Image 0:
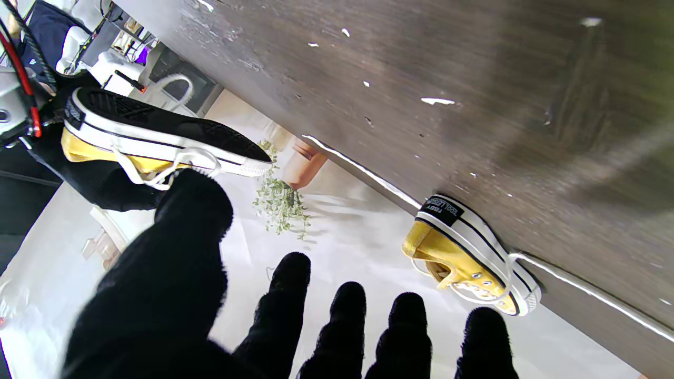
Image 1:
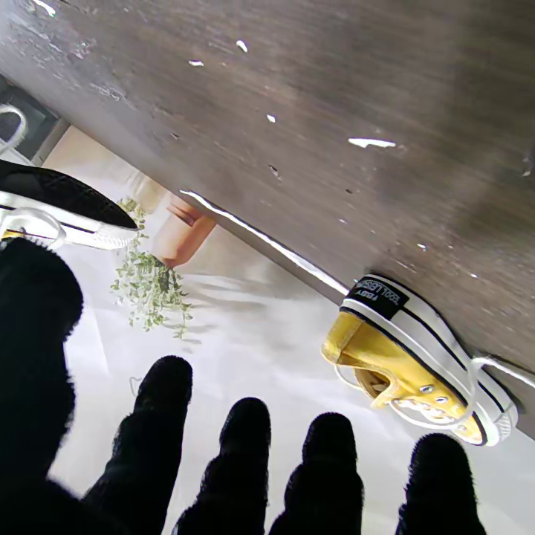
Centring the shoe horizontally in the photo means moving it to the left.
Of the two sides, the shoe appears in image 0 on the right.
